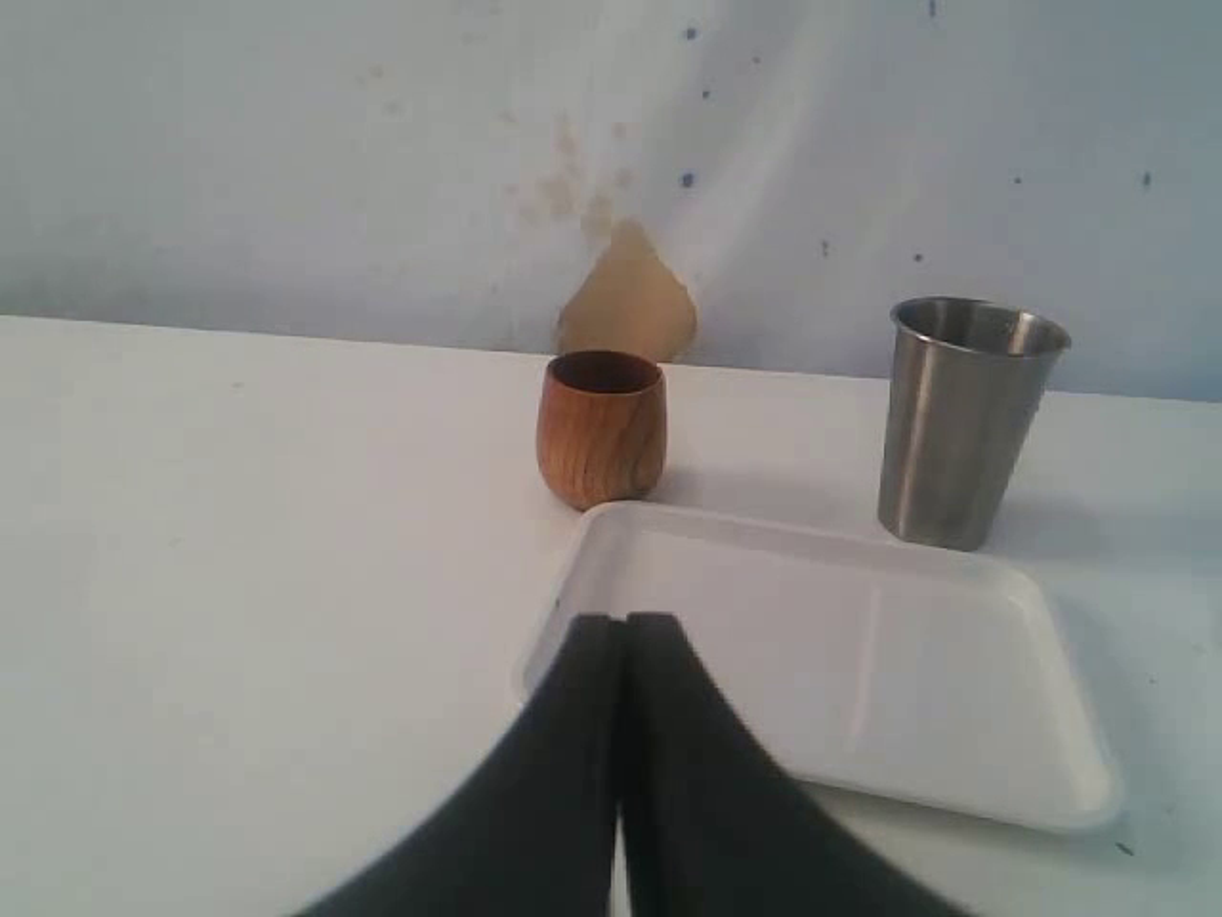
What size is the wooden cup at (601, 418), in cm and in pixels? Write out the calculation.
Real size: about 8.7 cm
Edge pixels: (601, 352), (601, 503)
Size in pixels = 503 - 352 = 151 px
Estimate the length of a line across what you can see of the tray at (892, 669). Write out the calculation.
Real size: about 22.5 cm
Edge pixels: (556, 599), (1091, 710)
Size in pixels = sqrt((1091 - 556)^2 + (710 - 599)^2) = 546 px
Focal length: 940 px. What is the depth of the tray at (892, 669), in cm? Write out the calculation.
Distance = focal length * real size / size in pixels = 940 * 22.5 / 546 = 38.7 cm
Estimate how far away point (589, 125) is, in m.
0.69
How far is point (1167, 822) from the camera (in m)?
0.34
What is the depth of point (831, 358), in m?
0.77
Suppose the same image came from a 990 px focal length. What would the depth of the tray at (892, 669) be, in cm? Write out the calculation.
Distance = focal length * real size / size in pixels = 990 * 22.5 / 546 = 40.8 cm
